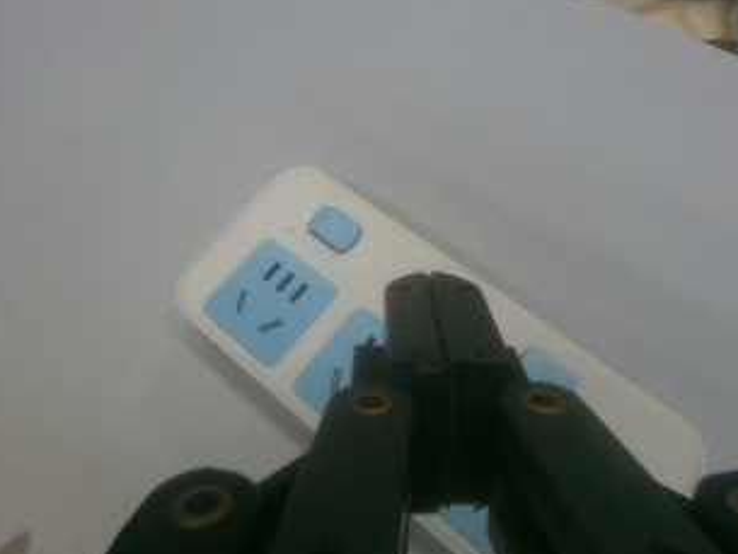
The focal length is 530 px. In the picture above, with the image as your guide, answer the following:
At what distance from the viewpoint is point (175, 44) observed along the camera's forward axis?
0.899ft

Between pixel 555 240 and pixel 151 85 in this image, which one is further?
pixel 151 85

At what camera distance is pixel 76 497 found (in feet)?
0.591

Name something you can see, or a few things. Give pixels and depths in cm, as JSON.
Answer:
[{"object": "power strip", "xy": [269, 291], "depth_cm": 17.7}]

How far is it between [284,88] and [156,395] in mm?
154

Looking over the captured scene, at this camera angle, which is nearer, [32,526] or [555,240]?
[32,526]

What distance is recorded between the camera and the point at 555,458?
0.060 metres

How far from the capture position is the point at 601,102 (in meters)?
0.245

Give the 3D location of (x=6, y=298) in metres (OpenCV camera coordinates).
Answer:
(-0.147, 0.009, 0.214)

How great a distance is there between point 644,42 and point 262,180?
20.3 cm

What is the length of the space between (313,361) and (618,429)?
0.093 metres

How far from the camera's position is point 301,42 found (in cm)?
27.0

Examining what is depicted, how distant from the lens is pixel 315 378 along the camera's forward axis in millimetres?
164

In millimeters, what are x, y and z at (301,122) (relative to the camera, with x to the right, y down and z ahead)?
(-31, -72, 247)

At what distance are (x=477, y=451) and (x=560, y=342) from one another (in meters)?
0.092

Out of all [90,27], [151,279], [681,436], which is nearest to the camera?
[681,436]

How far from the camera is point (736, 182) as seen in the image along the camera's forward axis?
224 millimetres

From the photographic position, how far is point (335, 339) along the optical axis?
0.168m
